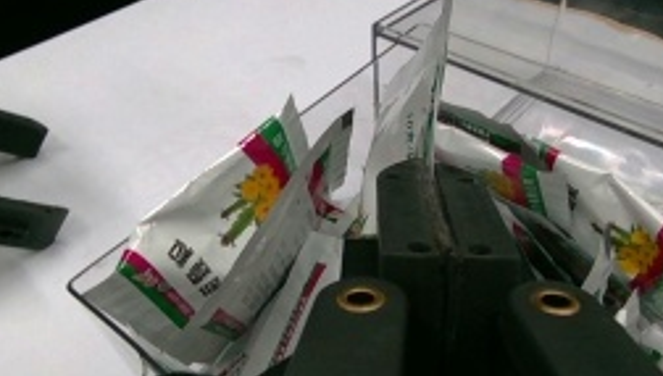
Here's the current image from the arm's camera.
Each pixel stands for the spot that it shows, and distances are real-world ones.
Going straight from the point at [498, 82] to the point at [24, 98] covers 345 mm.
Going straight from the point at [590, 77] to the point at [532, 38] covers 59 mm.
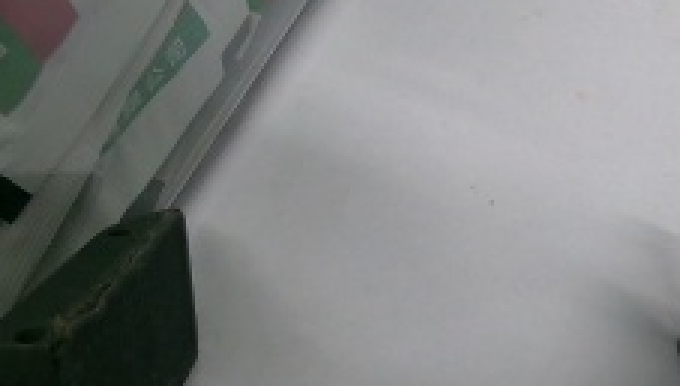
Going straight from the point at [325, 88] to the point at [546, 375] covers 67 mm.
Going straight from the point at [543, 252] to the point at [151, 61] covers 69 mm.
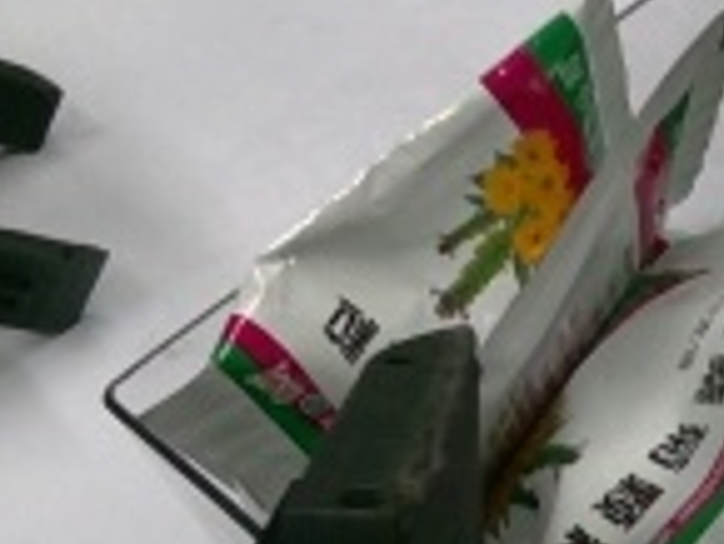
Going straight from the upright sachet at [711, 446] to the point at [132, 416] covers 66 mm.
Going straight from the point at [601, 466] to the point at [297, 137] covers 223 mm.
